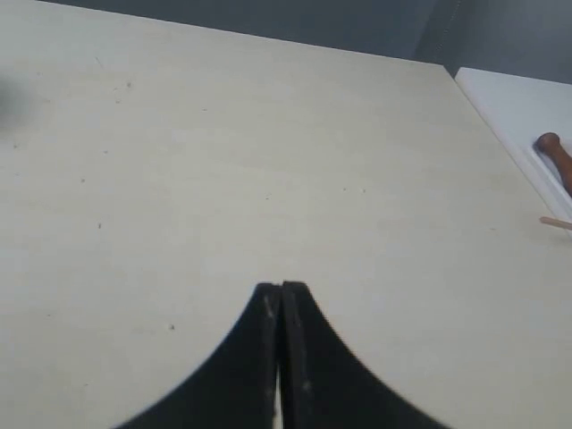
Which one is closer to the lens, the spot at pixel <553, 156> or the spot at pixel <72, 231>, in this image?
the spot at pixel <72, 231>
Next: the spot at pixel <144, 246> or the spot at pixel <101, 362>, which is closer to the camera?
the spot at pixel <101, 362>
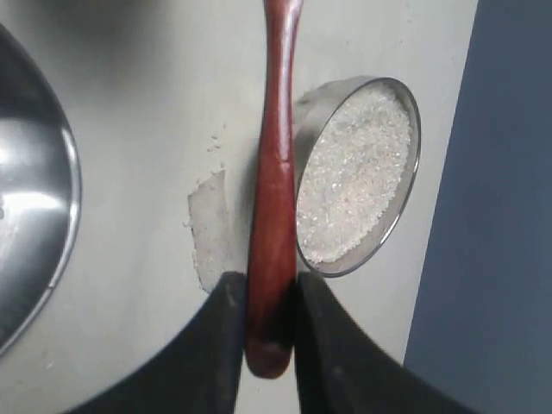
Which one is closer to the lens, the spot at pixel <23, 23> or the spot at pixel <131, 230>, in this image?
the spot at pixel <23, 23>
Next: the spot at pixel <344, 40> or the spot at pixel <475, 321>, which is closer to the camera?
the spot at pixel <344, 40>
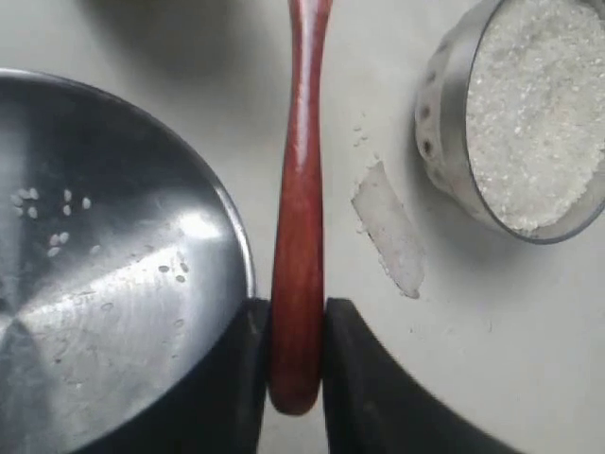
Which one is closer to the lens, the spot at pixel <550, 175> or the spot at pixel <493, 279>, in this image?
the spot at pixel <550, 175>
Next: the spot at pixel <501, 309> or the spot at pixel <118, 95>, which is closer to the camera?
the spot at pixel <118, 95>
